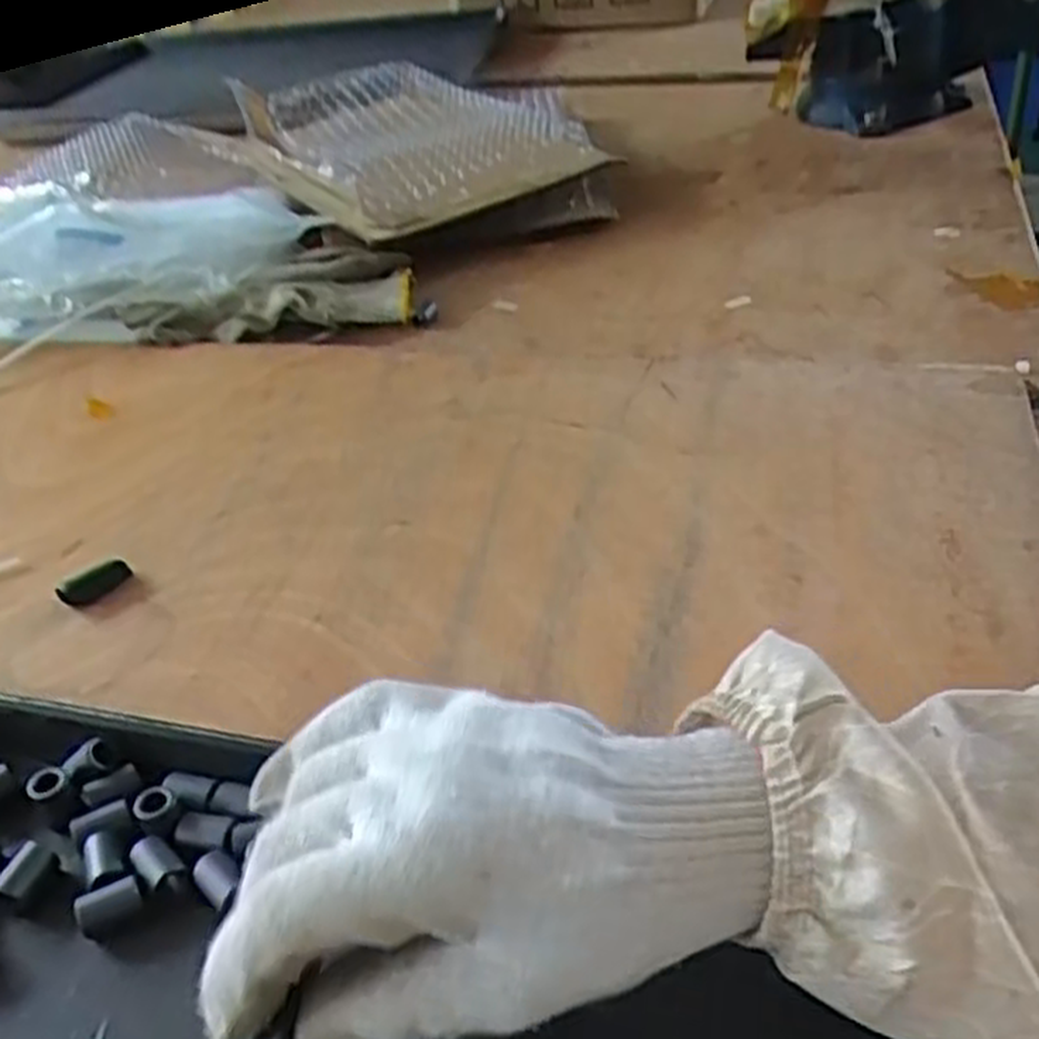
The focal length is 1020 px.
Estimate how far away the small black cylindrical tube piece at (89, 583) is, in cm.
48.8
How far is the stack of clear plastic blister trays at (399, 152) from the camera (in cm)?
96.4
